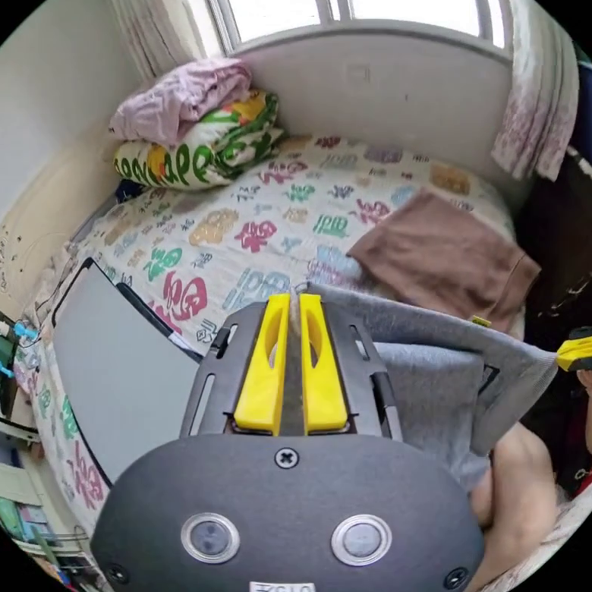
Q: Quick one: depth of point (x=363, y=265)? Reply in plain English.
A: Point (x=363, y=265) is at a depth of 470 mm.
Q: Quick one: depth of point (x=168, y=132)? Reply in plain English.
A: Point (x=168, y=132) is at a depth of 647 mm.
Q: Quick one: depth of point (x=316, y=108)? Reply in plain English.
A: Point (x=316, y=108) is at a depth of 824 mm.
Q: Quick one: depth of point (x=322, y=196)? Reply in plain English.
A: Point (x=322, y=196) is at a depth of 705 mm.
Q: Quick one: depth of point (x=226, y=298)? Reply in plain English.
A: Point (x=226, y=298) is at a depth of 544 mm.
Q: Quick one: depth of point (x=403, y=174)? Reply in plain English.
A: Point (x=403, y=174) is at a depth of 711 mm.
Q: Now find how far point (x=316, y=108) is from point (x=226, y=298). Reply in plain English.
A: The actual distance between point (x=226, y=298) and point (x=316, y=108) is close to 1035 mm.
